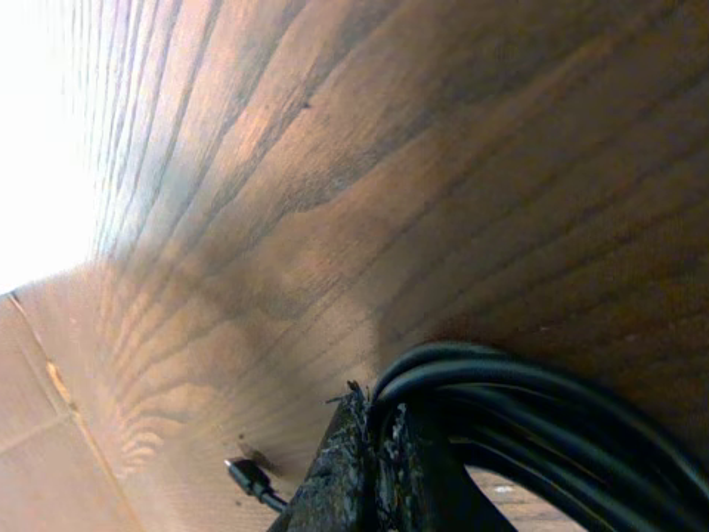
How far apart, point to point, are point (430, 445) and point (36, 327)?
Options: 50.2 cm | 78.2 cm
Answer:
78.2 cm
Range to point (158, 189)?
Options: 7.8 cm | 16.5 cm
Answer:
16.5 cm
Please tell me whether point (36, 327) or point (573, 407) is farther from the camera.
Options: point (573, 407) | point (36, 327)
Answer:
point (36, 327)
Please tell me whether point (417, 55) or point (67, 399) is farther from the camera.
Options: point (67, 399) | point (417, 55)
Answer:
point (67, 399)
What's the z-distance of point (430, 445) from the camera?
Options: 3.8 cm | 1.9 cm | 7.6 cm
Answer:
7.6 cm
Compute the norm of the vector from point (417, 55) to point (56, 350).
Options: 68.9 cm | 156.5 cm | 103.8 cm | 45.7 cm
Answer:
68.9 cm
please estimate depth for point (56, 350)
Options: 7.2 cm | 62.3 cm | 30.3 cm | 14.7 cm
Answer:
62.3 cm
